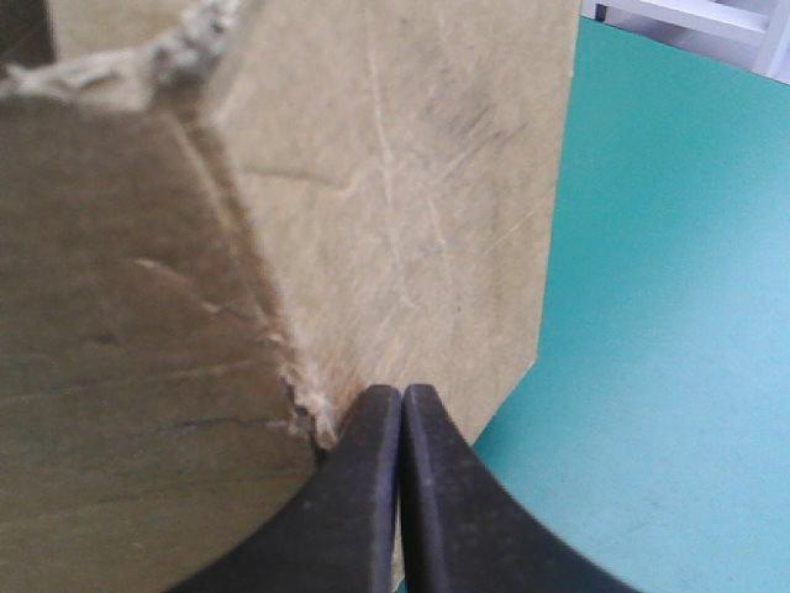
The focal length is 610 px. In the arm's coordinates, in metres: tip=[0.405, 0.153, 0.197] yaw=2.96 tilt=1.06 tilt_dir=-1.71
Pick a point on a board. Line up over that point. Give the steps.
Board: at (407, 187)
Going straight down, the gripper lands at: (413, 590)
Offset right in the picture ≈ 0.003 m
Offset up in the picture ≈ 0.034 m
Picture right, in the arm's axes = (cos(yaw), sin(yaw)) = (cos(2.96), sin(2.96)) = (-0.984, 0.181)
Picture up, in the arm's axes = (-sin(yaw), cos(yaw)) = (-0.181, -0.984)
Move = offset right × picture right + offset up × picture up = 0.003 × (-0.984, 0.181) + 0.034 × (-0.181, -0.984) = (-0.009, -0.033) m
New position = tip + move = (0.405, 0.153) + (-0.009, -0.033) = (0.396, 0.120) m
Distance to move = √((-0.009)² + (-0.033)²) = 0.034 m
Lined up before moving (within 0.02 m)? 0.034 ≥ 0.02, so no
